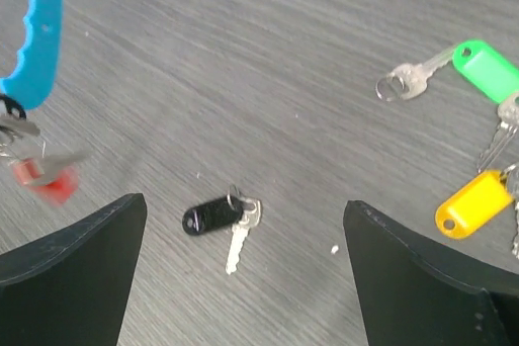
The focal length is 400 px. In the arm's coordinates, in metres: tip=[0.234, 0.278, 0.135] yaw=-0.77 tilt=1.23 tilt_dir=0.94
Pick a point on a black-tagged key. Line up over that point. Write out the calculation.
Black-tagged key: at (214, 214)
Going straight down, the gripper lands at: (314, 246)
Error right in the image ≈ -0.068 m
Error up in the image ≈ 0.024 m
Image right, in the arm's axes = (cos(yaw), sin(yaw)) = (cos(-0.77), sin(-0.77)) = (0.718, -0.696)
Image up, in the arm's axes = (-sin(yaw), cos(yaw)) = (0.696, 0.718)
Move = error right × image right + error up × image up = -0.068 × (0.718, -0.696) + 0.024 × (0.696, 0.718) = (-0.032, 0.065) m
Goal = tip + move = (0.234, 0.278) + (-0.032, 0.065) = (0.202, 0.343) m
Length of the move = √((-0.032)² + 0.065²) = 0.072 m
Lined up to begin with (within 0.02 m)? 0.072 ≥ 0.02, so no
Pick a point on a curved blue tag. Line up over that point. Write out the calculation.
Curved blue tag: at (28, 85)
Going straight down, the gripper lands at: (314, 246)
Error right in the image ≈ -0.152 m
Error up in the image ≈ 0.092 m
Image right, in the arm's axes = (cos(yaw), sin(yaw)) = (cos(-0.77), sin(-0.77)) = (0.718, -0.696)
Image up, in the arm's axes = (-sin(yaw), cos(yaw)) = (0.696, 0.718)
Move = error right × image right + error up × image up = -0.152 × (0.718, -0.696) + 0.092 × (0.696, 0.718) = (-0.045, 0.172) m
Goal = tip + move = (0.234, 0.278) + (-0.045, 0.172) = (0.189, 0.450) m
Length of the move = √((-0.045)² + 0.172²) = 0.178 m
Lined up to begin with (within 0.02 m)? 0.178 ≥ 0.02, so no
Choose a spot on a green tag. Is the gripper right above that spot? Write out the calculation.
Green tag: at (478, 61)
Going straight down, the gripper lands at: (314, 246)
Error right in the image ≈ 0.110 m
Error up in the image ≈ 0.107 m
Image right, in the arm's axes = (cos(yaw), sin(yaw)) = (cos(-0.77), sin(-0.77)) = (0.718, -0.696)
Image up, in the arm's axes = (-sin(yaw), cos(yaw)) = (0.696, 0.718)
Move = error right × image right + error up × image up = 0.110 × (0.718, -0.696) + 0.107 × (0.696, 0.718) = (0.153, 0.000) m
Goal = tip + move = (0.234, 0.278) + (0.153, 0.000) = (0.387, 0.278) m
Length of the move = √(0.153² + 0.000²) = 0.153 m
Lined up (within 0.02 m)? 0.153 ≥ 0.02, so no
